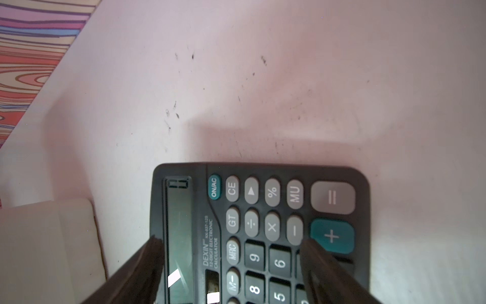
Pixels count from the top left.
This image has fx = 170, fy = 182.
What planar nudge makes the fingers point straight at the black calculator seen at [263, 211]? Roughly is fine. Say it as you would aloud. Answer: Eighteen millimetres to the right and seven millimetres up.
If the hand keeps moving straight where it points, how far until the fingertips are level with the black calculator? Roughly is fine. Say it as you would aloud. Answer: Nineteen millimetres.
